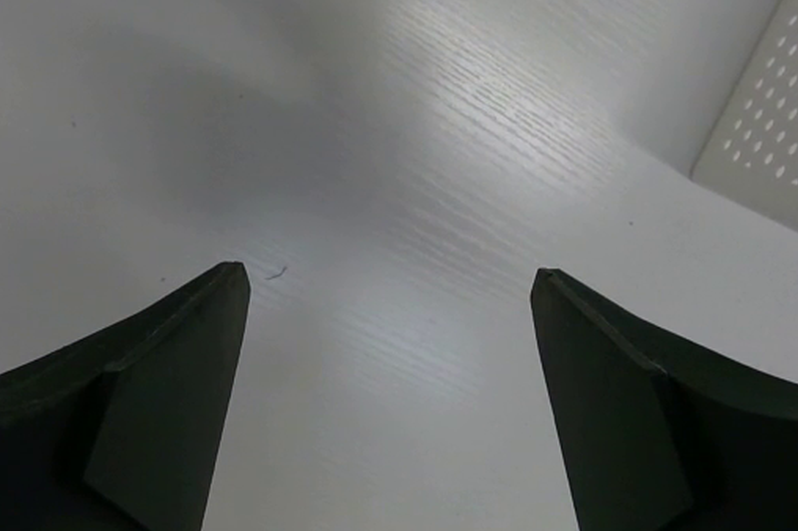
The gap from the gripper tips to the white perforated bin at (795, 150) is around 0.170 metres.
